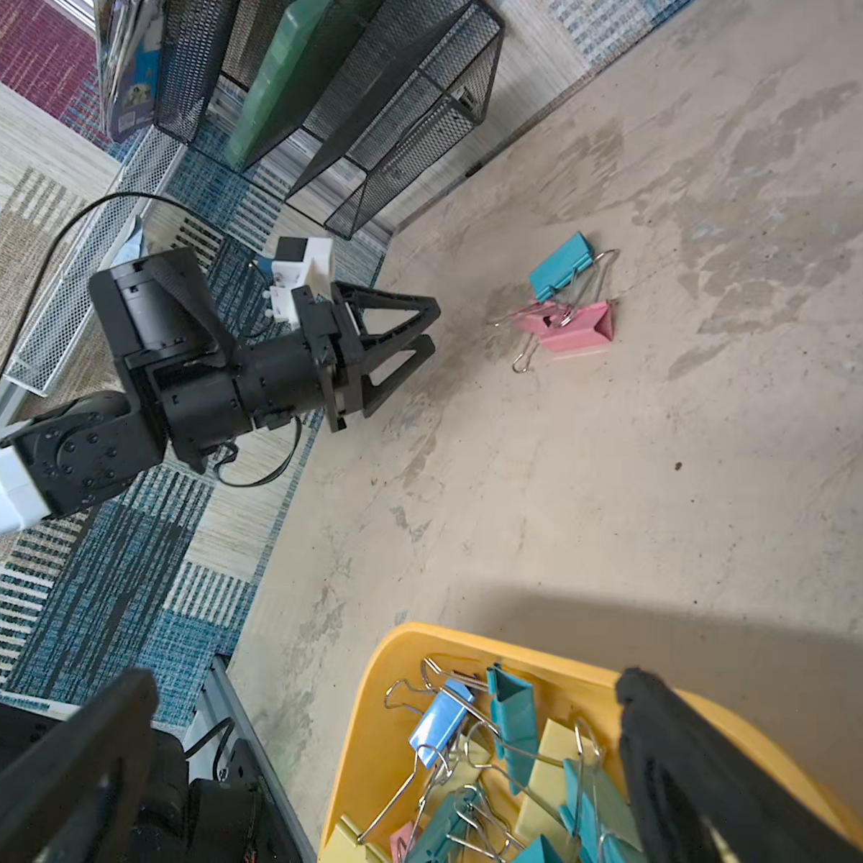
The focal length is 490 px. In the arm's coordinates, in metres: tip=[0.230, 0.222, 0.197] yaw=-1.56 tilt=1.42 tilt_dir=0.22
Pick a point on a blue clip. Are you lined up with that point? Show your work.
Blue clip: pixel (572, 259)
Where the gripper would land if lowered vertically: (812, 845)
Offset right in the image ≈ 0.040 m (as if seen from straight overhead; perspective puts the point's pixel left of the landing spot)
Offset up in the image ≈ 0.336 m
Image right, in the arm's axes = (cos(yaw), sin(yaw)) = (cos(-1.56), sin(-1.56)) = (0.011, -1.000)
Image up, in the arm's axes = (-sin(yaw), cos(yaw)) = (1.000, 0.011)
Move = offset right × image right + offset up × image up = 0.040 × (0.011, -1.000) + 0.336 × (1.000, 0.011) = (0.336, -0.036) m
Goal = tip + move = (0.230, 0.222) + (0.336, -0.036) = (0.566, 0.186) m
Distance to move = √(0.336² + (-0.036)²) = 0.338 m
Lined up (within 0.02 m)? 0.338 ≥ 0.02, so no
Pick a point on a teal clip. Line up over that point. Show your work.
Teal clip: pixel (515, 699)
Where the gripper would land if lowered vertically: (812, 845)
Offset right in the image ≈ -0.084 m
Offset up in the image ≈ 0.060 m
Image right, in the arm's axes = (cos(yaw), sin(yaw)) = (cos(-1.56), sin(-1.56)) = (0.011, -1.000)
Image up, in the arm's axes = (-sin(yaw), cos(yaw)) = (1.000, 0.011)
Move = offset right × image right + offset up × image up = -0.084 × (0.011, -1.000) + 0.060 × (1.000, 0.011) = (0.059, 0.085) m
Goal = tip + move = (0.230, 0.222) + (0.059, 0.085) = (0.289, 0.307) m
Distance to move = √(0.059² + 0.085²) = 0.103 m
Lined up to begin with (within 0.02 m)? 0.103 ≥ 0.02, so no
